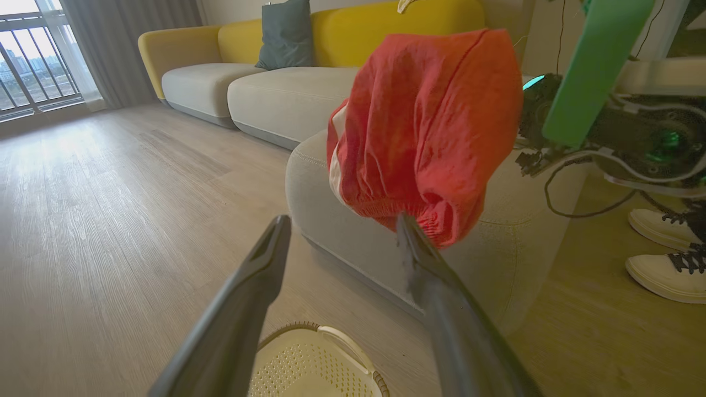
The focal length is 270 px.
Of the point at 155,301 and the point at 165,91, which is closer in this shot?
the point at 155,301

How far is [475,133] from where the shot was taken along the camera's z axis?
0.458ft

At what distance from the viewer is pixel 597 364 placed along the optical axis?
510 millimetres

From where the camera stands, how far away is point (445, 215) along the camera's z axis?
15.3cm

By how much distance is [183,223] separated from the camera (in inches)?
38.79

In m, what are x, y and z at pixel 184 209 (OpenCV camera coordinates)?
(-0.661, 0.075, 1.063)

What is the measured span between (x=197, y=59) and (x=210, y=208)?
2006 mm

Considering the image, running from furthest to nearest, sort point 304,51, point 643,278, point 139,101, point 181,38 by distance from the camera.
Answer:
point 139,101 → point 181,38 → point 304,51 → point 643,278

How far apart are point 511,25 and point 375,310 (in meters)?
1.407

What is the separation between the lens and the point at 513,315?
426 mm

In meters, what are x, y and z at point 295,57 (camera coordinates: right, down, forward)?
(-0.348, -0.843, 1.693)

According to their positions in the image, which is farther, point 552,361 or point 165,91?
point 165,91

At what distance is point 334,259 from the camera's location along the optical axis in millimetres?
700

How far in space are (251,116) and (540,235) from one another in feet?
4.797

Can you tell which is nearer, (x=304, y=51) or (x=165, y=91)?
(x=304, y=51)

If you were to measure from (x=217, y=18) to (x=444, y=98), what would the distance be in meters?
3.556

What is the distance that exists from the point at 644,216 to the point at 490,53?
1079 mm

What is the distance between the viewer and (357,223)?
21.04 inches

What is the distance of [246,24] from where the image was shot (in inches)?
82.11

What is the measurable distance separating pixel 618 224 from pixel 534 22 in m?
1.099

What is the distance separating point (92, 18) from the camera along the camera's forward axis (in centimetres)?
236.3

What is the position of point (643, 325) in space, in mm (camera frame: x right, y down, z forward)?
(658, 303, 565)

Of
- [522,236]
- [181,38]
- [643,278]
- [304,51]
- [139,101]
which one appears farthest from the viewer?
[139,101]
